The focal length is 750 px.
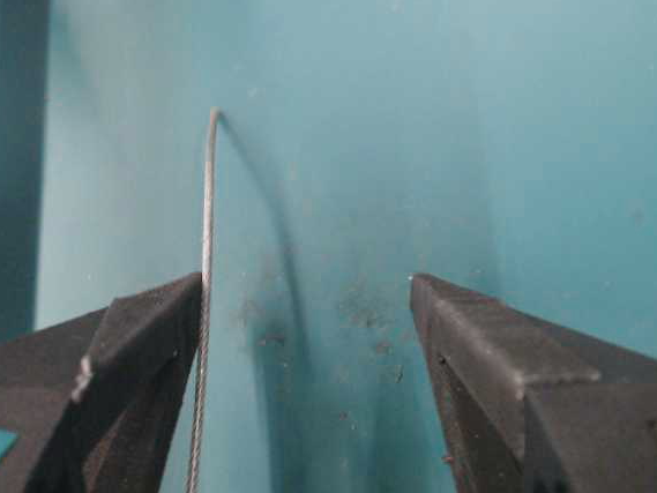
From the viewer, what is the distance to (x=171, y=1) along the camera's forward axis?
20.9cm

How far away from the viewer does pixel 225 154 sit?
199 mm

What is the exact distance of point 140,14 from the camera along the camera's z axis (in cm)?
20.9

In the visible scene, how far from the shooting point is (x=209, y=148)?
0.651 ft

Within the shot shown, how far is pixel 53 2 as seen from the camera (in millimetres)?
211

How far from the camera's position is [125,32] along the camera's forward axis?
208mm

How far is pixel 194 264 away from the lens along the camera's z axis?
0.629 feet

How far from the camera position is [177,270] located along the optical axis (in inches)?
7.54
